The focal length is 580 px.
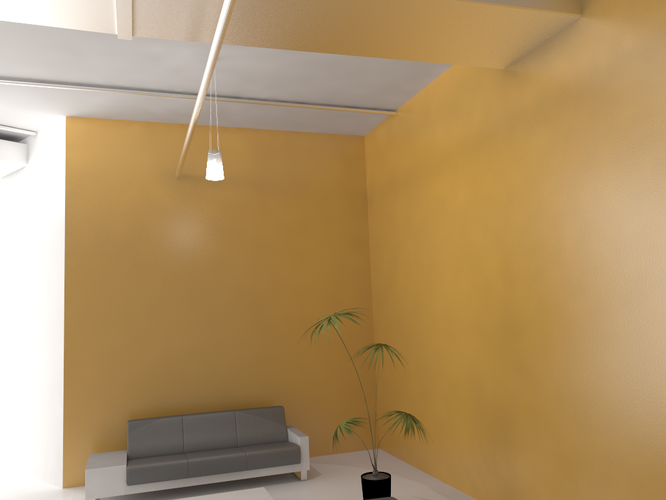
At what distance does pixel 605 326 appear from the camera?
419cm

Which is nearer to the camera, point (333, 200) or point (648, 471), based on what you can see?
point (648, 471)

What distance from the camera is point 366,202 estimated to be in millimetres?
8442

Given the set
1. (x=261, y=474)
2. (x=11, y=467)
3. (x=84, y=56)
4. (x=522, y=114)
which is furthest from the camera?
(x=11, y=467)

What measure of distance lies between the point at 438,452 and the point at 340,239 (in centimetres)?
318

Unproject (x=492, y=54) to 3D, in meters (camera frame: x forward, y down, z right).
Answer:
(4.99, -1.69, 1.38)

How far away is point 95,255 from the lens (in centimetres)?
716

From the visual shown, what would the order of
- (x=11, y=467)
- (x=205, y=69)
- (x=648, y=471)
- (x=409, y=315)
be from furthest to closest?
(x=11, y=467) → (x=409, y=315) → (x=205, y=69) → (x=648, y=471)

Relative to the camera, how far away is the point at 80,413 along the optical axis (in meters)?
6.91

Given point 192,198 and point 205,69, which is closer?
point 205,69

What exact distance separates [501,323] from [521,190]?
125 cm

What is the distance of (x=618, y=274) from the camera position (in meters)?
4.08

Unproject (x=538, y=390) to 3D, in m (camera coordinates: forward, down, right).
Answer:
(4.90, 1.19, 1.74)

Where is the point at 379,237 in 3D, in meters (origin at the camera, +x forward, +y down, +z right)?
(8.04, -0.18, 0.65)

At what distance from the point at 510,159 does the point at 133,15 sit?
11.0 feet

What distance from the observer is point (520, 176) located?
5.11 m

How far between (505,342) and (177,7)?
12.8ft

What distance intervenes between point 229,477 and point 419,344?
8.65 ft

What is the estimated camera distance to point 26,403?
7.55 m

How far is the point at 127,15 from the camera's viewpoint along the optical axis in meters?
3.92

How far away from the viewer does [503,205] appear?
17.6 feet

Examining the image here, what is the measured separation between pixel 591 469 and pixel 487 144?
2.98 metres

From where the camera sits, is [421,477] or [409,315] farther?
[409,315]
